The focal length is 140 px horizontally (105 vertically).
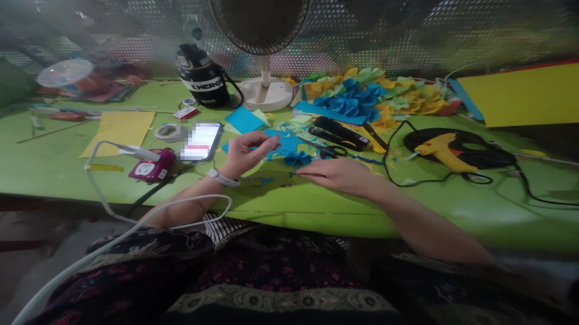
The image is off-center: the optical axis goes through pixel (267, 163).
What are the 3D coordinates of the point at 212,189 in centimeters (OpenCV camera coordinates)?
(-9.6, 6.0, 24.7)

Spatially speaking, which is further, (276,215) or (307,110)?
(307,110)

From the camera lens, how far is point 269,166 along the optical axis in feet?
1.10

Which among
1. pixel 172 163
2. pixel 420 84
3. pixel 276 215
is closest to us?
pixel 276 215

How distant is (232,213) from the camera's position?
0.918ft

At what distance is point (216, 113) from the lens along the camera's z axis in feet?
1.47

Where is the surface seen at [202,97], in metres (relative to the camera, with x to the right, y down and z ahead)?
(-0.192, -0.259, 0.413)

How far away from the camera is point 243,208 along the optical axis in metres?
0.29

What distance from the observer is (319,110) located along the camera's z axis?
1.396ft

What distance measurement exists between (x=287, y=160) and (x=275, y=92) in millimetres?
302

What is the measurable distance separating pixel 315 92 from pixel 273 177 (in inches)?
15.50

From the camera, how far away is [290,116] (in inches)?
16.78

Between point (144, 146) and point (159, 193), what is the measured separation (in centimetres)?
19.5

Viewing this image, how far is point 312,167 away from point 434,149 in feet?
1.02

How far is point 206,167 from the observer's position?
34.2cm

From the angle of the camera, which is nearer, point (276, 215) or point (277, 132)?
point (276, 215)

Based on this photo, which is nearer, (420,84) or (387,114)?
(387,114)

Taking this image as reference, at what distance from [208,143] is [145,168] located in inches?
6.13

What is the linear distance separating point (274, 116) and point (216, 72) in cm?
20.8

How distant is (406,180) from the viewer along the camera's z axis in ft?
0.99

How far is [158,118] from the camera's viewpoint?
1.444ft

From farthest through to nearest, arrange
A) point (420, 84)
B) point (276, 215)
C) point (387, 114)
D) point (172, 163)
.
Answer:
point (420, 84)
point (387, 114)
point (172, 163)
point (276, 215)

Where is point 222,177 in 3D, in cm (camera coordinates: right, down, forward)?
(-7.7, 3.0, 24.2)
